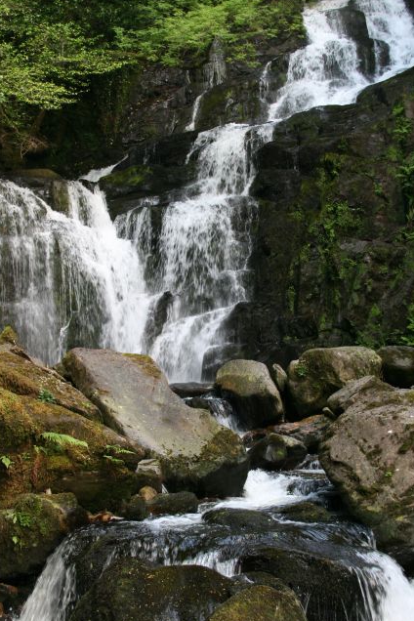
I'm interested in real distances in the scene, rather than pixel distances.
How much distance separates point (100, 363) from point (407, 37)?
21.5 meters

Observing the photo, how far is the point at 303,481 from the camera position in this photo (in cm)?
950

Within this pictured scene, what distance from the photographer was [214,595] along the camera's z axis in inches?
212

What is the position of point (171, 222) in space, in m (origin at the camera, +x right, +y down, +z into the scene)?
(-1.00, -2.46, 18.61)

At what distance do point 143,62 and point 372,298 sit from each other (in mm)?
15258

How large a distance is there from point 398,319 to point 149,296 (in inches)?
258

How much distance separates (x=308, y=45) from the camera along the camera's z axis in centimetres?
2594

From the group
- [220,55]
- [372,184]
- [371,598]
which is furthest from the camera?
[220,55]

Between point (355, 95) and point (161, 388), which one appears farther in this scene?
point (355, 95)

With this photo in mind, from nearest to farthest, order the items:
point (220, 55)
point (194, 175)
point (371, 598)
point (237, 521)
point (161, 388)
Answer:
1. point (371, 598)
2. point (237, 521)
3. point (161, 388)
4. point (194, 175)
5. point (220, 55)

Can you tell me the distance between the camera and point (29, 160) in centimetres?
2276

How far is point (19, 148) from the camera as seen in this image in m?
21.5

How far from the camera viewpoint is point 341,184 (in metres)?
17.3

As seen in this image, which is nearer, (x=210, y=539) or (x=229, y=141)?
(x=210, y=539)

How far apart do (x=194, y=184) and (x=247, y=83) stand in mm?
6123

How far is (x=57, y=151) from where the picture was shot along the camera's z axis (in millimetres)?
23953

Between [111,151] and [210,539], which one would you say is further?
[111,151]

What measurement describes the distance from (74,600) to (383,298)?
36.1ft

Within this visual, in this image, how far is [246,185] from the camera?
63.6 feet

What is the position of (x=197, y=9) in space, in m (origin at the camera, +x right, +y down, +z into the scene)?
(-0.38, -12.13, 27.25)

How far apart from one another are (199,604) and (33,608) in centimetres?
229

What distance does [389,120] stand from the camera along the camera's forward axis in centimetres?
1799

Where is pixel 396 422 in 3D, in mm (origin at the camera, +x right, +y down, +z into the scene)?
(2328, 1372, 8138)
